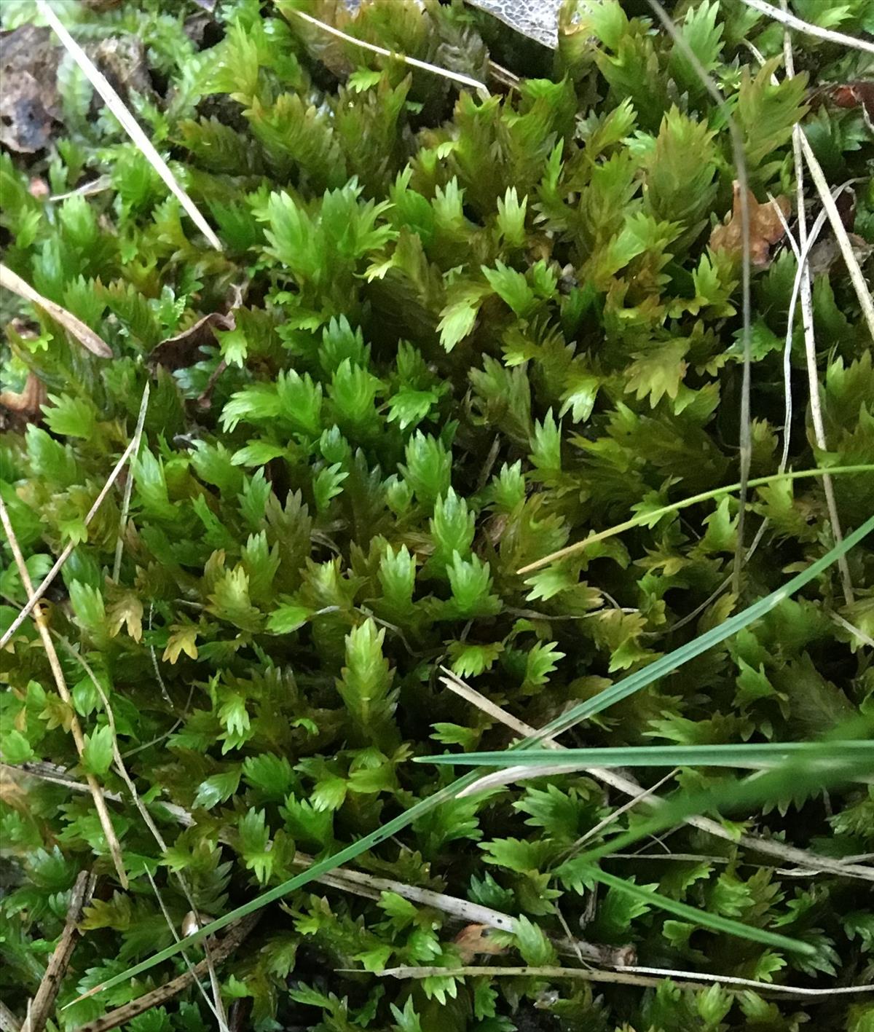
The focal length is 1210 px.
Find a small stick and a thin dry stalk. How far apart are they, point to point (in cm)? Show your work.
Small stick: pixel (457, 908), depth ≈ 9.6 cm
Thin dry stalk: pixel (811, 334), depth ≈ 9.9 cm
Difference across the image ≈ 5.4 cm
Depth difference = 9.9 − 9.6 = 0.3 cm
Straight-line distance = √(difference across the image² + depth difference²) = √(5.4² + 0.3²) = 5.4 cm
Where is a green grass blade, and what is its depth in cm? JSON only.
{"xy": [695, 912], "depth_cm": 7.9}
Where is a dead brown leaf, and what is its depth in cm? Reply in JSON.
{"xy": [190, 341], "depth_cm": 11.1}
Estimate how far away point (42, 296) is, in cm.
11.5
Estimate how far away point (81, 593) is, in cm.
10.3
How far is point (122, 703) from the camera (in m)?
0.104
